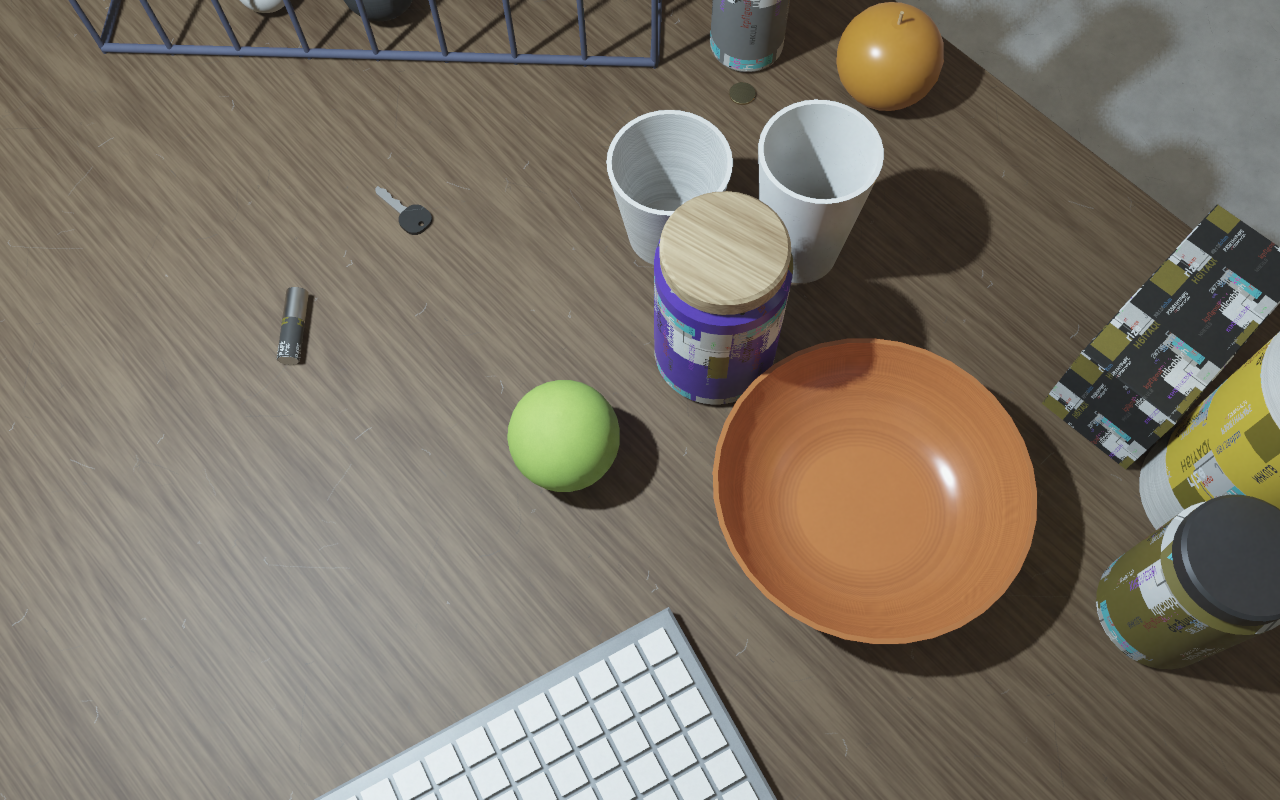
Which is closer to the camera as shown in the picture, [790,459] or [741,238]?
[741,238]

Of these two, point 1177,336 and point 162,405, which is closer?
point 1177,336

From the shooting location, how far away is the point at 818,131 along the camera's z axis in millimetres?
706

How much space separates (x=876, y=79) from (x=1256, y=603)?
40.4cm

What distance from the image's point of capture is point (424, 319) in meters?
0.759

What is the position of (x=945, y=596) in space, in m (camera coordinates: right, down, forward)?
(0.174, 0.112, 0.659)

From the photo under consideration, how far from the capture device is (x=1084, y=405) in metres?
0.695

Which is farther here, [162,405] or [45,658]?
[162,405]

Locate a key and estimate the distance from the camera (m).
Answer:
(408, 214), 0.787 m

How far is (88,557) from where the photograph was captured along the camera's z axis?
2.289 feet

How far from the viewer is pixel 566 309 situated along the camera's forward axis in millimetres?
760

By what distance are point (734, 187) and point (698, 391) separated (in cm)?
16.7

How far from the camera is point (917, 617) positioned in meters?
0.651

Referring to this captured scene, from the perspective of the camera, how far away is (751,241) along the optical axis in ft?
2.045

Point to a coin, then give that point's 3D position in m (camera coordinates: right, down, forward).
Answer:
(742, 93), at (0.073, -0.218, 0.825)

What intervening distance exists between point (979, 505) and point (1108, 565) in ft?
0.280

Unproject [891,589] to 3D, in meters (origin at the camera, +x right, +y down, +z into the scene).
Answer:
(0.147, 0.111, 0.676)

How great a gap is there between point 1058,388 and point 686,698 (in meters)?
0.293

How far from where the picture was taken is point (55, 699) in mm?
665
